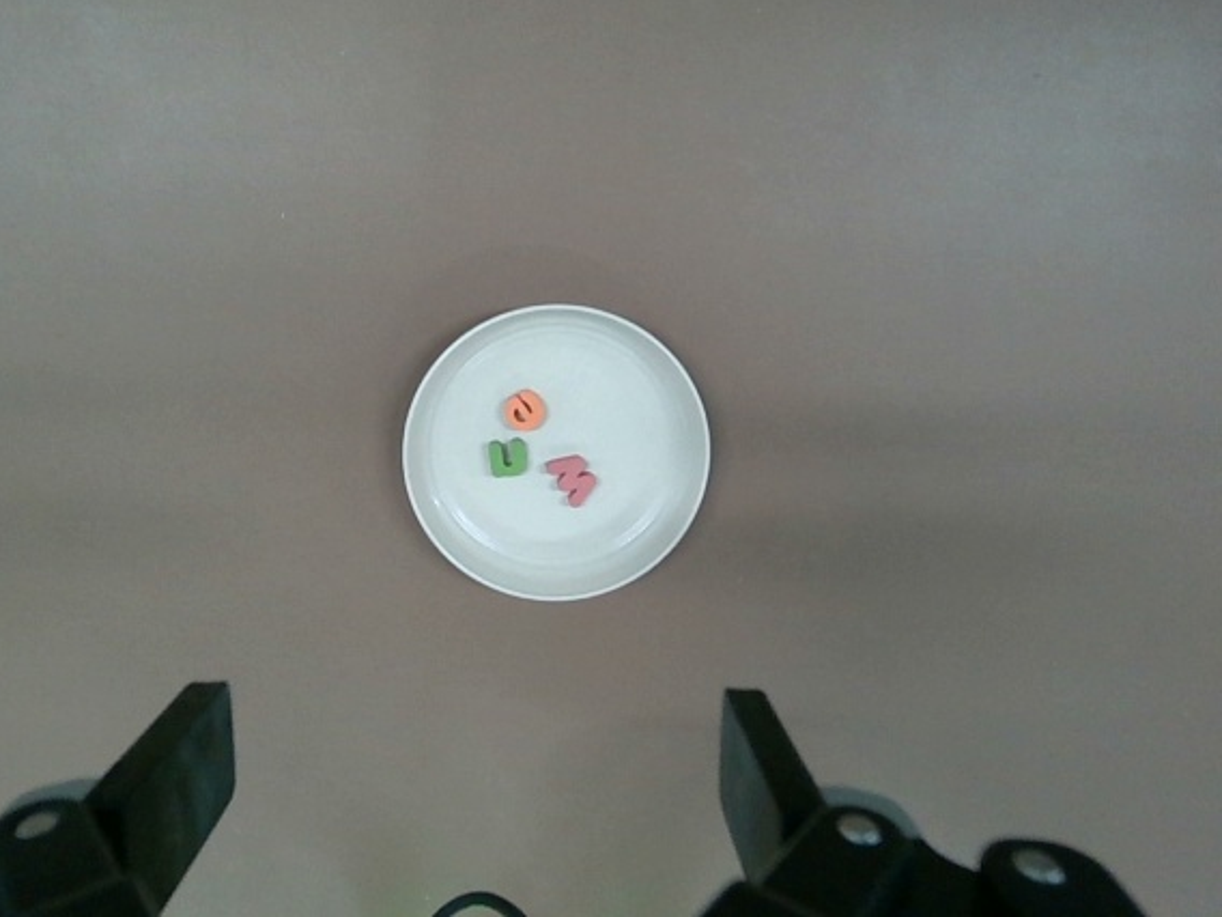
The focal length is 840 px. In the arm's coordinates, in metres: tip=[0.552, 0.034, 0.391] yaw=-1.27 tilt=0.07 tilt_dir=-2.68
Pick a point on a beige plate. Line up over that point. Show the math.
Beige plate: pixel (482, 528)
Going straight down, the gripper lands at: (509, 384)
Error right in the image ≈ -0.019 m
Error up in the image ≈ -0.100 m
Image right, in the arm's axes = (cos(yaw), sin(yaw)) = (cos(-1.27), sin(-1.27)) = (0.296, -0.955)
Image up, in the arm's axes = (-sin(yaw), cos(yaw)) = (0.955, 0.296)
Move = error right × image right + error up × image up = -0.019 × (0.296, -0.955) + (-0.100) × (0.955, 0.296) = (-0.101, -0.011) m
Goal = tip + move = (0.552, 0.034) + (-0.101, -0.011) = (0.451, 0.023) m
Length of the move = √((-0.101)² + (-0.011)²) = 0.102 m
Lined up before moving (within 0.02 m)? 0.102 ≥ 0.02, so no
